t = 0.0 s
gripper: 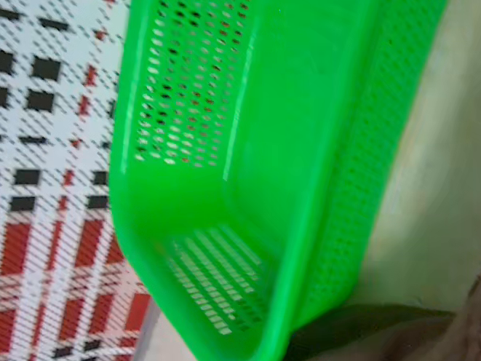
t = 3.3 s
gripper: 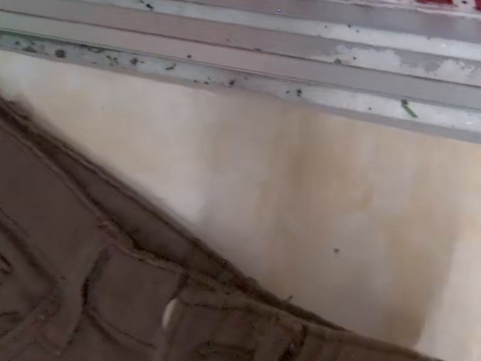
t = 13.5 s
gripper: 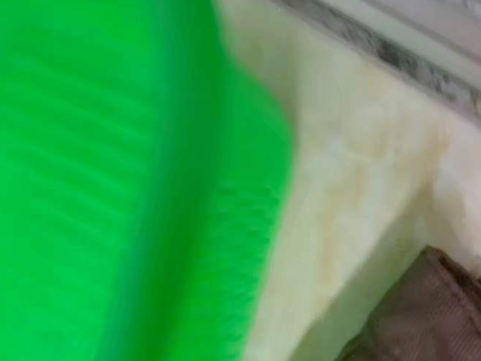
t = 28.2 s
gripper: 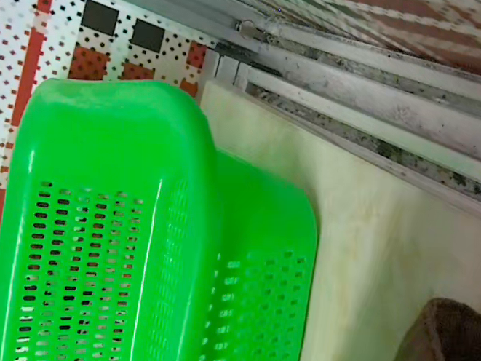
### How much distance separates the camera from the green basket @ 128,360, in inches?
18.1 inches

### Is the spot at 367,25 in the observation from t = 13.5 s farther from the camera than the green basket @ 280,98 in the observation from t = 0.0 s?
nope

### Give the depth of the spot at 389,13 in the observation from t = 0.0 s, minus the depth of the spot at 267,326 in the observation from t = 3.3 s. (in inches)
3.1 inches

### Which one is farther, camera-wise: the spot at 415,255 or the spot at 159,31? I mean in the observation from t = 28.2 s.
the spot at 159,31

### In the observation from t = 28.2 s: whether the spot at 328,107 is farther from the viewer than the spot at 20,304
nope

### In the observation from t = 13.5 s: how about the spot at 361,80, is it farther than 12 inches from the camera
nope

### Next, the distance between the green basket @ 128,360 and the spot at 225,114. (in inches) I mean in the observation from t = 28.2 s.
8.5 inches

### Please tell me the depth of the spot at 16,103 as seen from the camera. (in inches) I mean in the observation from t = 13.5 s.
11.9 inches

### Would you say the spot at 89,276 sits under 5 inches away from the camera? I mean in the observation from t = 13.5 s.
nope

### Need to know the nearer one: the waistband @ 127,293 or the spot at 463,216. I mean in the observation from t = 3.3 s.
the spot at 463,216

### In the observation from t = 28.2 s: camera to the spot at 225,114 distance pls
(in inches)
15.6 inches

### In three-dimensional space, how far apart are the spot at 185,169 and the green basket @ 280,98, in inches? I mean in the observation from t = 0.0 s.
4.6 inches

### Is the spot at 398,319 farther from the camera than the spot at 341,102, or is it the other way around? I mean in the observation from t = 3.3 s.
the spot at 341,102

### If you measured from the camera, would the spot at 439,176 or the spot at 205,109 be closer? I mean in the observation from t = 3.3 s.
the spot at 439,176

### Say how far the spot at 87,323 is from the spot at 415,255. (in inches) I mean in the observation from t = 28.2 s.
11.9 inches

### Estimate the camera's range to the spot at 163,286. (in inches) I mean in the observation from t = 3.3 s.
8.7 inches

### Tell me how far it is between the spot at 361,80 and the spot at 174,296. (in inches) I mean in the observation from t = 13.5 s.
4.4 inches

